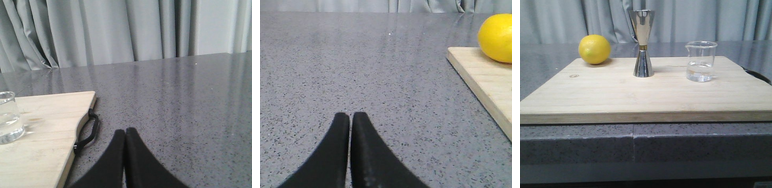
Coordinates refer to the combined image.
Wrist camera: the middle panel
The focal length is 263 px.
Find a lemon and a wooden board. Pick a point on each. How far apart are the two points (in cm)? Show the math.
Lemon: pixel (502, 38), depth ≈ 34.2 cm
Wooden board: pixel (492, 86), depth ≈ 30.3 cm
Gap across the image ≈ 6.5 cm
Depth gap = 34.2 - 30.3 = 3.9 cm
Total distance = sqrt(gap across the image^2 + depth gap^2) = sqrt(6.5^2 + 3.9^2) = 7.6 cm
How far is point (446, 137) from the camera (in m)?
0.249
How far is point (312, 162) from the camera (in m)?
0.072
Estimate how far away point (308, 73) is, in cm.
37.5
